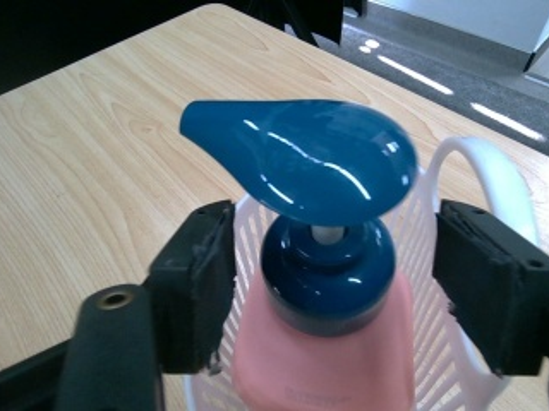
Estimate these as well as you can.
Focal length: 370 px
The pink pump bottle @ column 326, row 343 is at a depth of 10.2 centimeters.
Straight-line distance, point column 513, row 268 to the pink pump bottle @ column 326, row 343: 5.5 centimeters.
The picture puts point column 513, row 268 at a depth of 6.4 centimeters.
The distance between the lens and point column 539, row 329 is 6.5 centimeters.
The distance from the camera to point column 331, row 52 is 151.2 centimeters.
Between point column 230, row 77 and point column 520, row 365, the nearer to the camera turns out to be point column 520, row 365.
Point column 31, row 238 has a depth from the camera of 28.4 centimeters.
